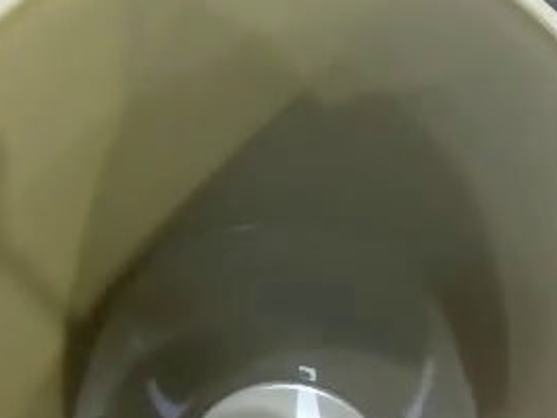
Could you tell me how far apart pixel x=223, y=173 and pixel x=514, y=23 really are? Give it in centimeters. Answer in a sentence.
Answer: I'd say 6.1 centimetres.
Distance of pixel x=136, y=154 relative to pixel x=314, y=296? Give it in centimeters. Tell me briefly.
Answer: Roughly 5.1 centimetres.
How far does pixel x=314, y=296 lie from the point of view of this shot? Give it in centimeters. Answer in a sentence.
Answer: The depth is 15.5 centimetres.
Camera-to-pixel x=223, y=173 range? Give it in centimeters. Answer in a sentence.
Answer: I'd estimate 13.6 centimetres.
